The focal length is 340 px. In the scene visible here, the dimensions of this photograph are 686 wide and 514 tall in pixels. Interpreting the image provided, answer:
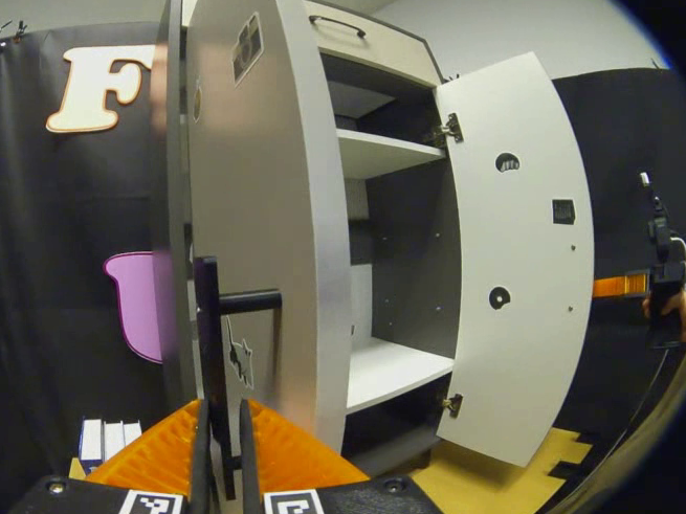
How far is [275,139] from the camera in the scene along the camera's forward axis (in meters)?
0.134

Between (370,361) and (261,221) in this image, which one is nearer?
(261,221)

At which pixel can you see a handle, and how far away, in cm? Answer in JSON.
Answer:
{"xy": [212, 333], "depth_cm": 11.0}

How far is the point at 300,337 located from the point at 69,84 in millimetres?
837

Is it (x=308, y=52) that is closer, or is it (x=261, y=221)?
(x=308, y=52)

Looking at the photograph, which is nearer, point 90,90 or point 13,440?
point 13,440

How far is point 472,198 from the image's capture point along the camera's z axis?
1.865ft

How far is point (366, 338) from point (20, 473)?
890 millimetres

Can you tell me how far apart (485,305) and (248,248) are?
1.662 feet

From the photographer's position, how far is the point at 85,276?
52.6 cm

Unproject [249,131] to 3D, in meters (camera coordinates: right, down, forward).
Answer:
(-0.044, -0.075, 0.158)

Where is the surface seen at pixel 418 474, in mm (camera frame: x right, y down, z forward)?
(211, 501, 559)

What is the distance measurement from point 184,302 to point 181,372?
0.084 m

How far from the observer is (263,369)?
0.163 metres

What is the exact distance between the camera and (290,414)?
13.7cm

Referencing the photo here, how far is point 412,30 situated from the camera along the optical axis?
137.7 cm

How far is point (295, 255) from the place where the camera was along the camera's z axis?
0.130 metres

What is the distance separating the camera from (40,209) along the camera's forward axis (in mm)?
467
